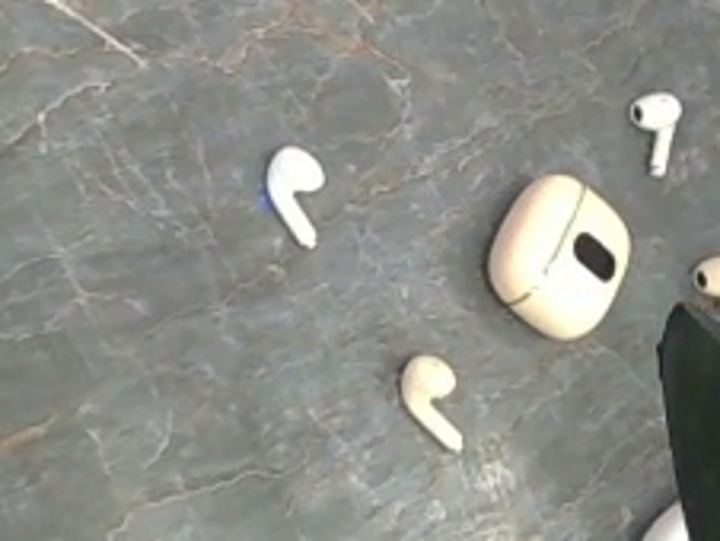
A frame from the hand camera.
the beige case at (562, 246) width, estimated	43 mm
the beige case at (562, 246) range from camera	412 mm
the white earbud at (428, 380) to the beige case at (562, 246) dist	66 mm
